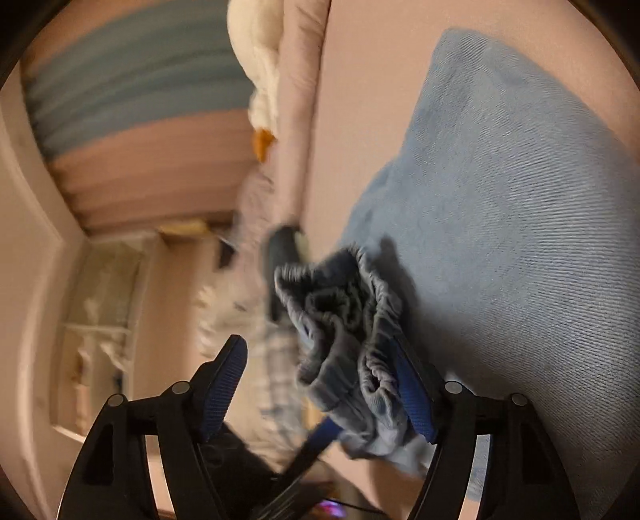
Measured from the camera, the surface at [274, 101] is 55.3 centimeters away.
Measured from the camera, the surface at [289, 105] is 46.5 centimeters away.
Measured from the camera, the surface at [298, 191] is 65.3 centimeters away.
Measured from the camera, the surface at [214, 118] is 110.3 centimeters away.
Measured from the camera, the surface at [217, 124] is 113.7 centimeters away.
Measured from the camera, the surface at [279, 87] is 45.5 centimeters away.
